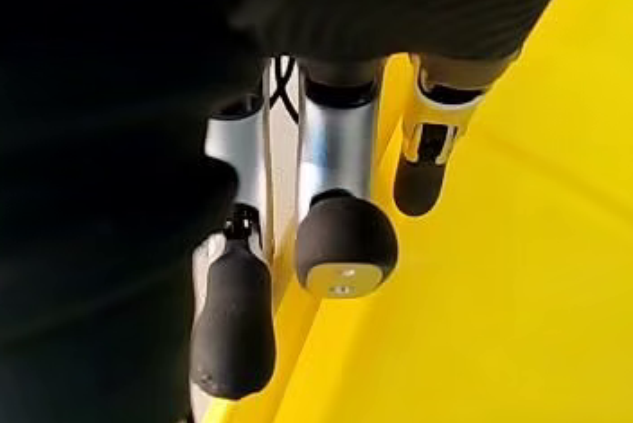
1. How wide is the black wheel near (418, 180), for grasping purposes? (in millimetres) Roughly is fine. Spell it out.
Thirteen millimetres.
2. Depth reading at the black wheel near (418, 180)? (in millimetres) Roughly is fine. Spell it out.
One hundred forty-six millimetres.
